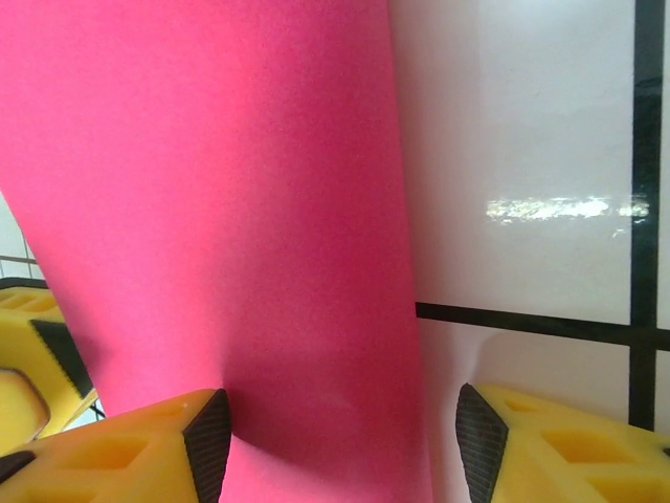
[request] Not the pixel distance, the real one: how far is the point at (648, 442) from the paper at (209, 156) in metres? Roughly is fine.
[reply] 0.10
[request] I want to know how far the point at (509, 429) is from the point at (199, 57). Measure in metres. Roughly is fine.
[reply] 0.09
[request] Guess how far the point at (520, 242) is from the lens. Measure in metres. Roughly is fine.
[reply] 0.09
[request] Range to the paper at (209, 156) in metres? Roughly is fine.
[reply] 0.09
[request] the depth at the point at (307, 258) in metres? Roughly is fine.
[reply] 0.09
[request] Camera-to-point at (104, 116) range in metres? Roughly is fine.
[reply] 0.10
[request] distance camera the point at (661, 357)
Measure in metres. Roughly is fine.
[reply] 0.07
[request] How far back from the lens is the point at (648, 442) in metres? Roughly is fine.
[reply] 0.06
